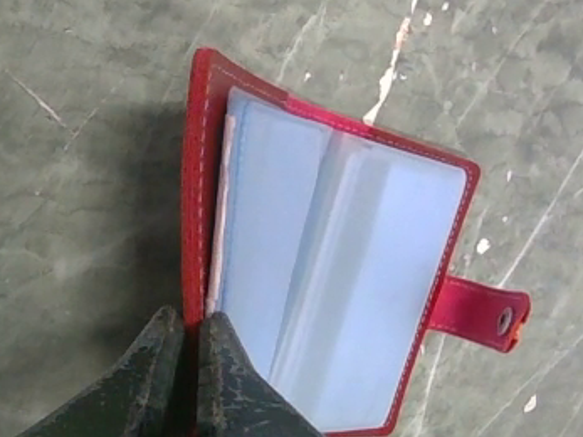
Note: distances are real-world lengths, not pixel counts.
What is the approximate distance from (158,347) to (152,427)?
3.2cm

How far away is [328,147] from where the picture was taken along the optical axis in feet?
0.668

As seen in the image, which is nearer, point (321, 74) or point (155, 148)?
point (155, 148)

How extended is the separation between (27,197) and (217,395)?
87mm

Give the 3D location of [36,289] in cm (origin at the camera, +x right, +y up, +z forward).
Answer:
(-6.1, -1.7, 16.8)

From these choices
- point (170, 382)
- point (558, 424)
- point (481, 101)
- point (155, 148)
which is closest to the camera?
point (170, 382)

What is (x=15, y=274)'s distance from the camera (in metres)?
0.164

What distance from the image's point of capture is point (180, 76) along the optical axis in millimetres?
180

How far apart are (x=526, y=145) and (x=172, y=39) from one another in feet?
0.549

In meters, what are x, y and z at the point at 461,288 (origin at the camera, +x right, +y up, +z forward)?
(0.059, -0.025, 0.261)

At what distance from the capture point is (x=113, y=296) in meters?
0.183

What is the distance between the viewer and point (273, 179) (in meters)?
0.188

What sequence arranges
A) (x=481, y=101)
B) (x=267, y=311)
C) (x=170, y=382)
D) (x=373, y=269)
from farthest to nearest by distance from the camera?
(x=481, y=101) > (x=373, y=269) > (x=267, y=311) > (x=170, y=382)

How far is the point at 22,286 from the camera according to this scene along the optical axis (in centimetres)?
16.6

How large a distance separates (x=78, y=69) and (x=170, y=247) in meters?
0.053

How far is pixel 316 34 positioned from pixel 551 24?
0.119 meters

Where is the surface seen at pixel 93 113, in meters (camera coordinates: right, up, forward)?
(-0.047, 0.025, 0.167)

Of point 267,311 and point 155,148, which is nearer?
point 155,148

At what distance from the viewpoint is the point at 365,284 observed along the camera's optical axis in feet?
0.759

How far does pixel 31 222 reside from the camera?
163 mm

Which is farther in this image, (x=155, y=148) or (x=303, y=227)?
(x=303, y=227)

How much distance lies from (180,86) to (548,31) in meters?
0.163

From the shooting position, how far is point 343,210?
215 millimetres
